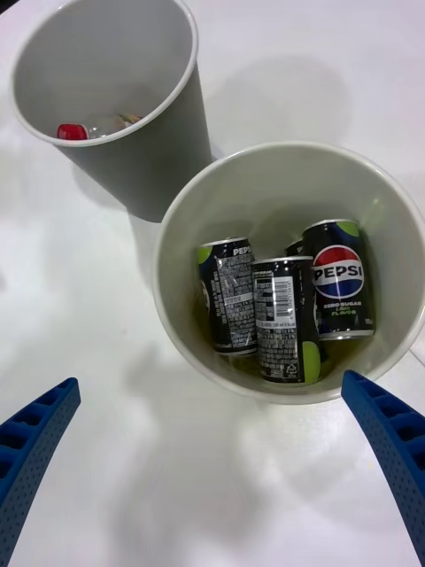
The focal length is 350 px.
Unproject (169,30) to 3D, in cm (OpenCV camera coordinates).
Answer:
(-4.4, -28.3, 38.1)

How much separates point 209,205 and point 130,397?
29.8 cm

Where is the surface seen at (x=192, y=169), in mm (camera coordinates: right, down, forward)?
(-21, -150, 449)

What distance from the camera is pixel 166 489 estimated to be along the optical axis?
442mm

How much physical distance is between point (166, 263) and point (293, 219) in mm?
165

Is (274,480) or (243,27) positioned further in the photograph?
(243,27)

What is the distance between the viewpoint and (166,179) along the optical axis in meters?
0.428

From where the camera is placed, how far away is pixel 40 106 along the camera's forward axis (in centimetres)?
38.8

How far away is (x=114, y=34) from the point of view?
0.407 m

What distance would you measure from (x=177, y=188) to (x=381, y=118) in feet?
1.087

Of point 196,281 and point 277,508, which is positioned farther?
point 277,508

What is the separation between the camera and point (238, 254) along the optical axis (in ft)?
1.021

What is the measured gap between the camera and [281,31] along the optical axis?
597mm

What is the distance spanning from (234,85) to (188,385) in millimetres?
494

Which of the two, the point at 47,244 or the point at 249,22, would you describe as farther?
the point at 249,22

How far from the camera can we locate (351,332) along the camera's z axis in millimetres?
288

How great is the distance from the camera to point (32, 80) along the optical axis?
0.379 meters

